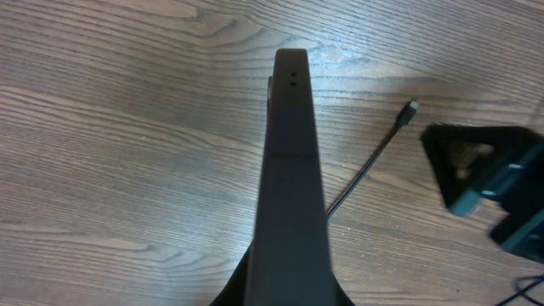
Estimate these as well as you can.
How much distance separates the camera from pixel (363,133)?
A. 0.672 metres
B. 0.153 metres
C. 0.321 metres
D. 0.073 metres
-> C
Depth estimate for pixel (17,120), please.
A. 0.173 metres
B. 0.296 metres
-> B
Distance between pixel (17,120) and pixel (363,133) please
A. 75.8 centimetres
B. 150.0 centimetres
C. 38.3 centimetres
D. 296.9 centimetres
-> C
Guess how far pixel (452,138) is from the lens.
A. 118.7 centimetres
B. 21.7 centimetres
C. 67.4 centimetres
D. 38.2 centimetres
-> B
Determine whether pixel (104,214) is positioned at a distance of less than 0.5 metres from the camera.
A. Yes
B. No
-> A
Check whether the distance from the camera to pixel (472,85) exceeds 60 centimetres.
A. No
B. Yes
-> A
